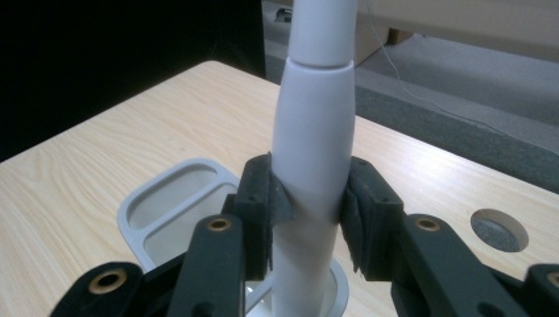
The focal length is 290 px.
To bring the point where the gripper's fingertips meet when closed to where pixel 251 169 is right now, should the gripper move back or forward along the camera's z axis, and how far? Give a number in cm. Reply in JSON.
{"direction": "back", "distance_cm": 2.1}

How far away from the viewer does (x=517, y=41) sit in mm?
1197

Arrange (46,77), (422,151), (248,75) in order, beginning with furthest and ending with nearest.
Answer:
(46,77) → (248,75) → (422,151)

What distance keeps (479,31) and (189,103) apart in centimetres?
138.2

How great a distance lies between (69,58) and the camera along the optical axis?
2.689 feet

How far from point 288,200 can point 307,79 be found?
36 millimetres

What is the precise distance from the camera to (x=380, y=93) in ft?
5.481

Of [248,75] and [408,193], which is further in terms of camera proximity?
[248,75]

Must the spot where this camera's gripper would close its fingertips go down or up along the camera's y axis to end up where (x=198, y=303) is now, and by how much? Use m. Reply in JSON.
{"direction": "down", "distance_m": 0.016}

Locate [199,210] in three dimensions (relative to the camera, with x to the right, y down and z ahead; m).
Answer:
(-0.054, 0.036, 0.198)

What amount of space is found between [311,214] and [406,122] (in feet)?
5.101

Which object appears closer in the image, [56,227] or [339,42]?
[339,42]

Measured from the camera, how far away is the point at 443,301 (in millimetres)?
50

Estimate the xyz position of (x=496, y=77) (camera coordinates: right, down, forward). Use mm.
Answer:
(1331, -500, 1731)

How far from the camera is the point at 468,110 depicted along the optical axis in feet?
4.983

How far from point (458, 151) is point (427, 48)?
3.466ft

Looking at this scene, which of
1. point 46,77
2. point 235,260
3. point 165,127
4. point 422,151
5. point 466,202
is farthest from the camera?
point 46,77

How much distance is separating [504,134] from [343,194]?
168.6 centimetres

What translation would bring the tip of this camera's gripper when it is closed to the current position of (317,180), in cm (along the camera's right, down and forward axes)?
(0.3, -0.2, -2.7)

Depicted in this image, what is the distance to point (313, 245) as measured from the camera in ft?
0.318

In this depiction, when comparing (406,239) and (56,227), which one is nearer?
(406,239)

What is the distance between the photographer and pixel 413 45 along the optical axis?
2061mm

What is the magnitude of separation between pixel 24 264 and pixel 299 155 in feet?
1.148

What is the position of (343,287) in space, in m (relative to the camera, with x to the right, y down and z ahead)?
(0.033, 0.065, 0.145)

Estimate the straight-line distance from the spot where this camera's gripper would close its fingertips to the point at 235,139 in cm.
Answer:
30.4

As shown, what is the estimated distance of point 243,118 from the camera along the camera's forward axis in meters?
0.440

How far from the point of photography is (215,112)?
453 mm
